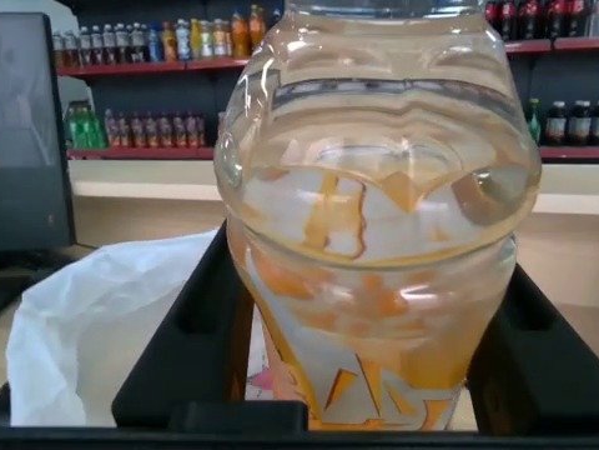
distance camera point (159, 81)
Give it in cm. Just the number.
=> 205.5
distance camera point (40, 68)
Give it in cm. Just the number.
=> 51.4
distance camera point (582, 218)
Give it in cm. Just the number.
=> 46.8
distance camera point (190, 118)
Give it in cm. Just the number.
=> 190.1
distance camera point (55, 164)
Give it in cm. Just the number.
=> 52.9
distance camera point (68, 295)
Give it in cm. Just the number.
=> 35.9
